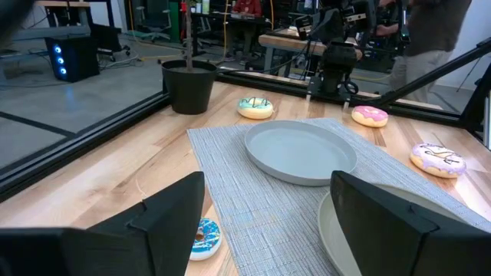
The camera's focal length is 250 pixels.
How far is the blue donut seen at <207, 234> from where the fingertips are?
About 179mm from the blue donut seen at <207, 234>.
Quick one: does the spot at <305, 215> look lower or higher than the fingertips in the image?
In the image, the spot at <305, 215> appears lower than the fingertips.
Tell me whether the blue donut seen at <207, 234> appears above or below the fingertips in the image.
The blue donut seen at <207, 234> appears below the fingertips in the image.
